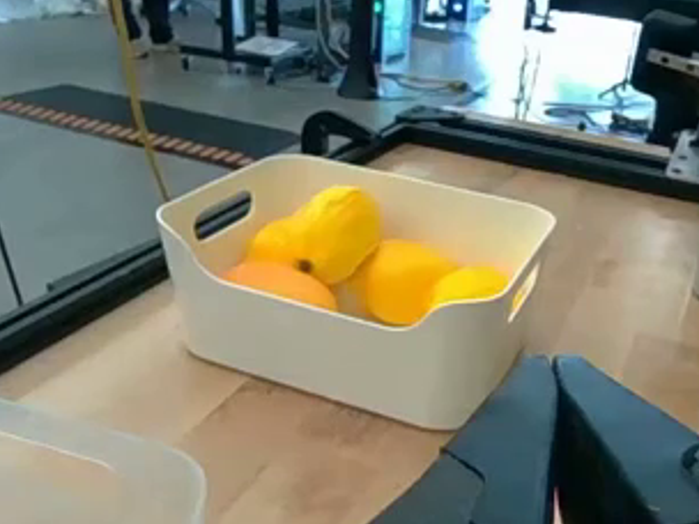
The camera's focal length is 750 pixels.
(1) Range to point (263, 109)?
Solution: About 3.83 m.
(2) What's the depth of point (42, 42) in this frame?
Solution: Roughly 4.84 m from the viewpoint.
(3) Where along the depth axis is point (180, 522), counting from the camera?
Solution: Close to 0.25 m.
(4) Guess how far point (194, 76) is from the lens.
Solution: Looks like 4.30 m.
